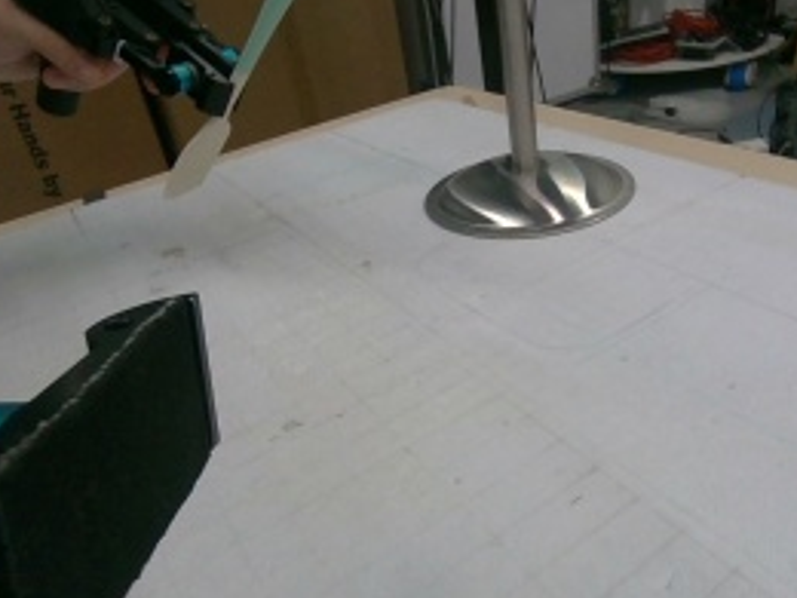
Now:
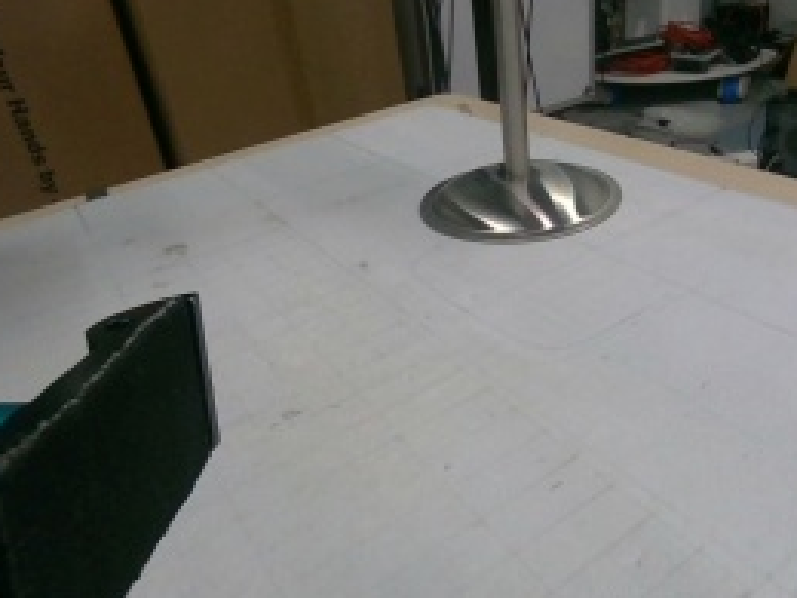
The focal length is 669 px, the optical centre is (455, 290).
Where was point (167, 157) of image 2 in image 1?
[169, 158]
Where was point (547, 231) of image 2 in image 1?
[557, 225]
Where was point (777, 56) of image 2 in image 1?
[784, 41]
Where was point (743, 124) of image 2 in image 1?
[752, 111]
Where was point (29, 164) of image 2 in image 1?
[32, 168]
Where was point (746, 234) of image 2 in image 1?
[768, 224]
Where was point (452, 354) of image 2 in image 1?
[461, 357]
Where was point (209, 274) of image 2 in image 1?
[208, 277]
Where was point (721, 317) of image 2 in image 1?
[746, 313]
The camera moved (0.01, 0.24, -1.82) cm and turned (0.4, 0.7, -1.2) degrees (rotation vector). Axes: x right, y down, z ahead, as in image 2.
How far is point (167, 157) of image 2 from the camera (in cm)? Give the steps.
In image 1: (169, 158)
Lens distortion: small
Without the rotation = (169, 158) rotated by (-0.4, -0.7, 1.2) degrees = (162, 156)
Shift in x = 162 − 167 = -5 px, too small to triangulate
Depth ≈ 182.6 cm
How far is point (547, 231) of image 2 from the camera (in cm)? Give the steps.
In image 1: (557, 225)
Lens distortion: small
Without the rotation = (557, 225) rotated by (-0.4, -0.7, 1.2) degrees = (550, 232)
Shift in x = 550 − 547 = 3 px, too small to triangulate
Depth ≈ 43.9 cm
